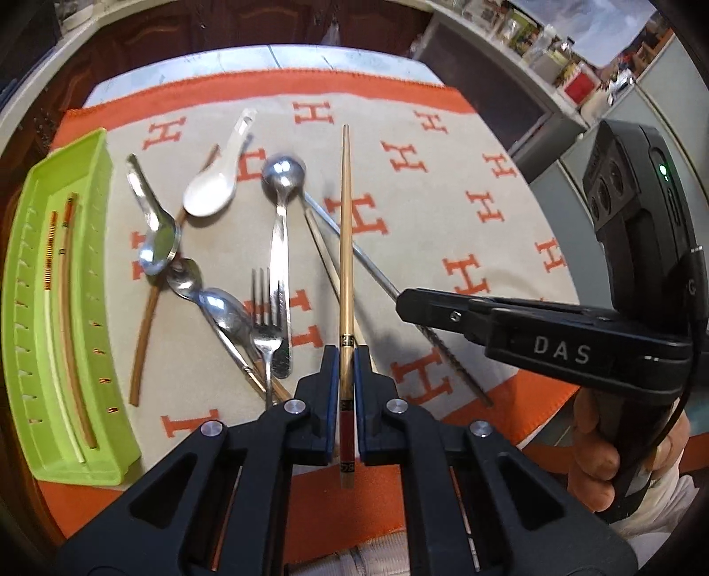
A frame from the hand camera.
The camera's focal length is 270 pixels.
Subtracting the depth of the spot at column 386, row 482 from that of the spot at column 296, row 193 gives 6.8 cm.
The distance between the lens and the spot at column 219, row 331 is 17.2 cm.
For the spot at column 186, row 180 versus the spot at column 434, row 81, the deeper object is the spot at column 434, row 81.
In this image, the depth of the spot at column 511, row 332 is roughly 8.0 cm.
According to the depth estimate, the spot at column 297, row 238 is 21.5 cm from the camera.
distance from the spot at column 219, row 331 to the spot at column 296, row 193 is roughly 13.3 cm
